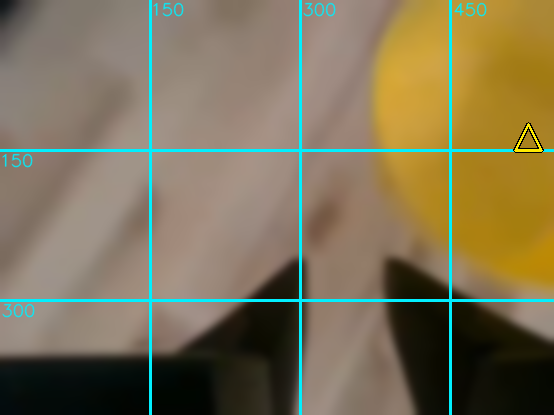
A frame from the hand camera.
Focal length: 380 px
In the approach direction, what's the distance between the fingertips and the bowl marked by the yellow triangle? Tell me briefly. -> 2.7 in.
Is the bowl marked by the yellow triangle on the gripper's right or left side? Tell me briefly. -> Looks like right.
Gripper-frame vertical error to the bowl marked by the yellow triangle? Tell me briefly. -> I'd say 1.1 in up.
